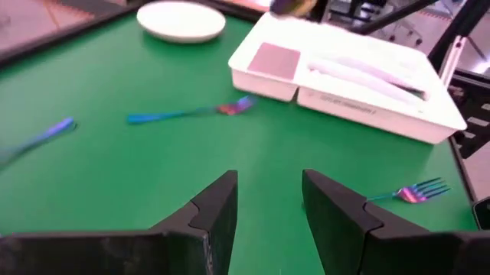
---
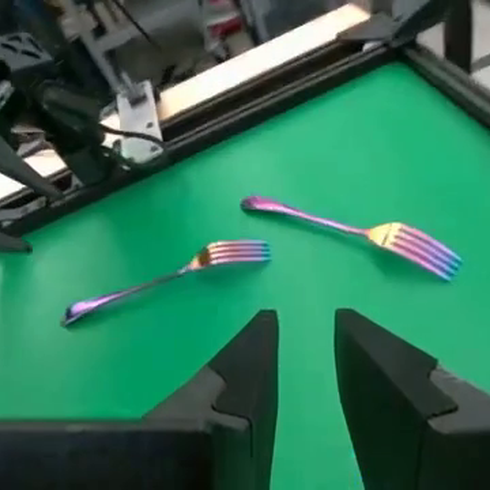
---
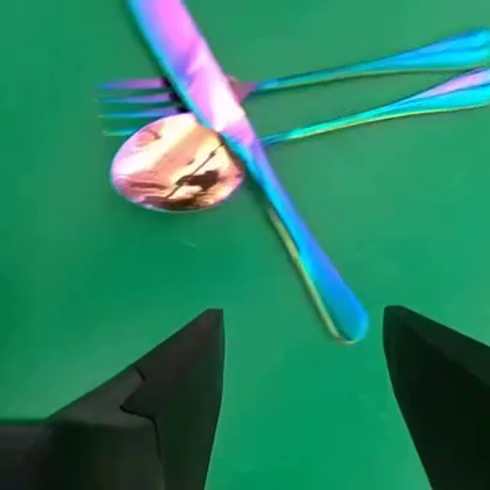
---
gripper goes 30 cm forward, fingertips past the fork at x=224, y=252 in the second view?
Yes

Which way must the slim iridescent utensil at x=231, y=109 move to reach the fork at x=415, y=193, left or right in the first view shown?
right

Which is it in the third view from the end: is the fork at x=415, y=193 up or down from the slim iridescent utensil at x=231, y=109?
down

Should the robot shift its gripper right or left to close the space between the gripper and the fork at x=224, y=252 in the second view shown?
left

